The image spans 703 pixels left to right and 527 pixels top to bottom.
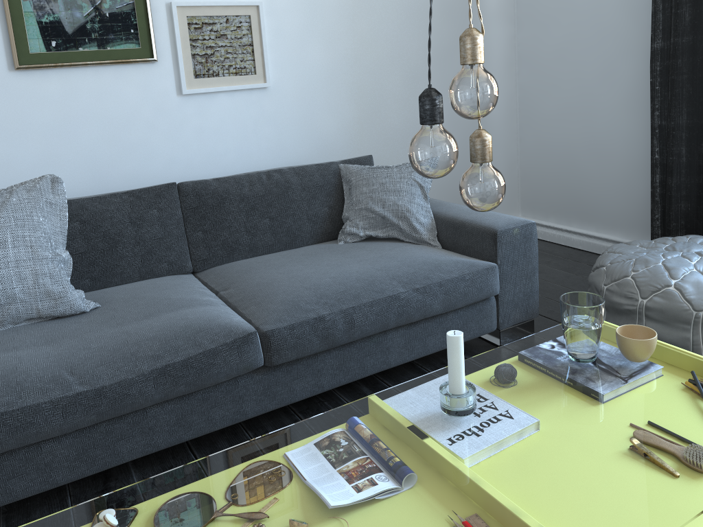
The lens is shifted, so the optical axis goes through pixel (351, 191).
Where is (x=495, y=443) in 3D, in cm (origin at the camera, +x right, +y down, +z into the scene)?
(252, 441, 1058)

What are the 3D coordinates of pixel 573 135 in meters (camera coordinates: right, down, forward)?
(1.28, -0.32, 3.47)

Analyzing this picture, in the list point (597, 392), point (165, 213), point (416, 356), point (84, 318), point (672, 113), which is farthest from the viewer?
point (597, 392)

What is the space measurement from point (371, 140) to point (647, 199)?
1.47 metres

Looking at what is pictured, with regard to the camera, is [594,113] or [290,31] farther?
[594,113]

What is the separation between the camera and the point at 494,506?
996 centimetres

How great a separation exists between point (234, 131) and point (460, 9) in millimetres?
1530

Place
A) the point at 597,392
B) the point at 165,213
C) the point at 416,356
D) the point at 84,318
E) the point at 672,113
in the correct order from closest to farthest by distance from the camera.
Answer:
the point at 84,318 → the point at 416,356 → the point at 165,213 → the point at 672,113 → the point at 597,392

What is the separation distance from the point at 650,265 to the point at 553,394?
9.48 m

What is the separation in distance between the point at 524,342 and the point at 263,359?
11018 millimetres

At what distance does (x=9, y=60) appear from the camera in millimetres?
2410

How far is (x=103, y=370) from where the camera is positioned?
1.65m

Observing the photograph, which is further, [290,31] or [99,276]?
[290,31]

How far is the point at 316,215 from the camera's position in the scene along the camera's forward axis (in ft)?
8.80

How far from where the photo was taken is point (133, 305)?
80.0 inches

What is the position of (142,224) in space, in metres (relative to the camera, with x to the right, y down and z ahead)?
(-0.81, 0.13, 2.35)

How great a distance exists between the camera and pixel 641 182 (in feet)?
10.3

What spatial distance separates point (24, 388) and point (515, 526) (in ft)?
33.1

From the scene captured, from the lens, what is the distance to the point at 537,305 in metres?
2.43

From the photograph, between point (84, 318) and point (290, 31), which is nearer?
point (84, 318)

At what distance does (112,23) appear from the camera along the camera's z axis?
8.47 ft

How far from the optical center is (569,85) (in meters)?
3.44

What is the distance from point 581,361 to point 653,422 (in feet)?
32.5
